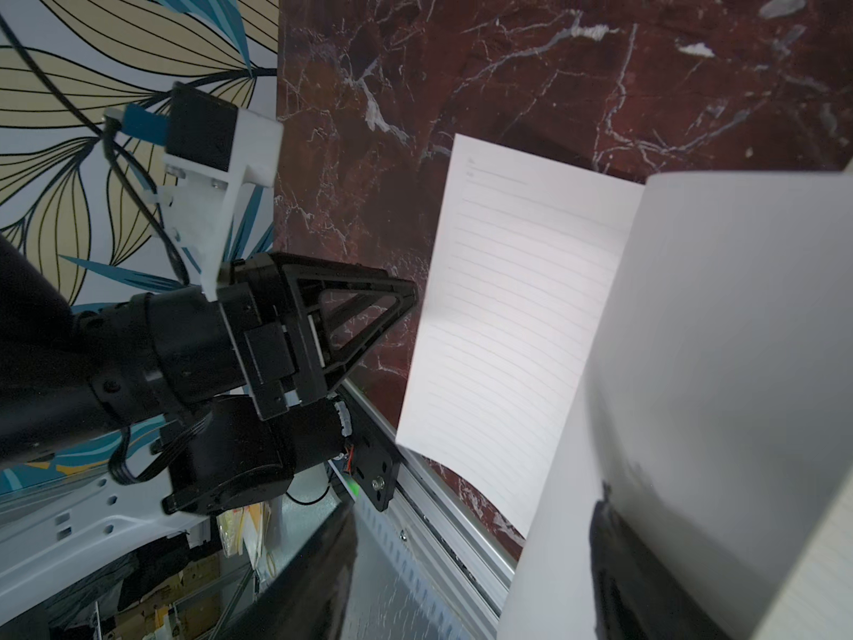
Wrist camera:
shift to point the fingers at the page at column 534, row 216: right 3.6 cm / up 4.1 cm
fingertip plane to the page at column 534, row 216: 15.5 cm
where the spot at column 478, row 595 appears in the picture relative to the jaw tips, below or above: below
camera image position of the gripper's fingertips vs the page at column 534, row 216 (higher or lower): lower
